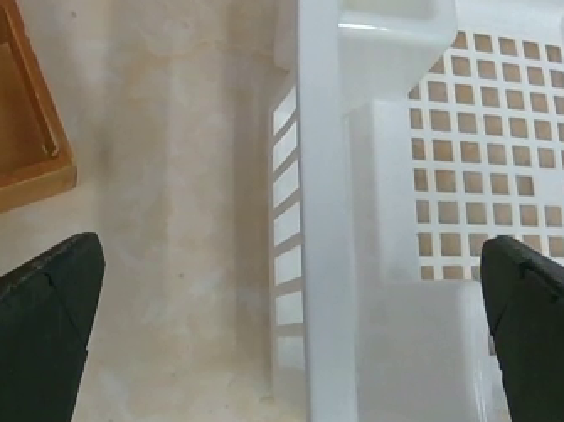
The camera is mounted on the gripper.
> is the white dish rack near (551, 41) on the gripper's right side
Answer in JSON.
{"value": true}
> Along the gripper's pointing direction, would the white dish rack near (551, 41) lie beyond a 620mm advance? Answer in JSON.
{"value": false}
